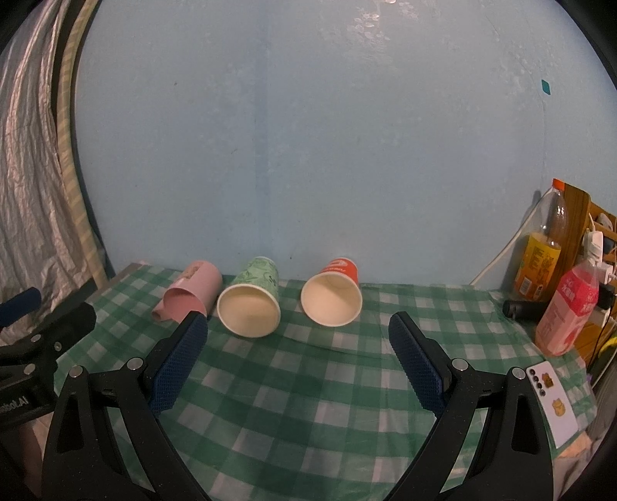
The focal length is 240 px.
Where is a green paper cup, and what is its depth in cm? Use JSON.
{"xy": [247, 306], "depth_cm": 34.5}
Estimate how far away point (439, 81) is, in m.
0.259
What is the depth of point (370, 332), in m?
0.326
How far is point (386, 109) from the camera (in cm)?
30.1
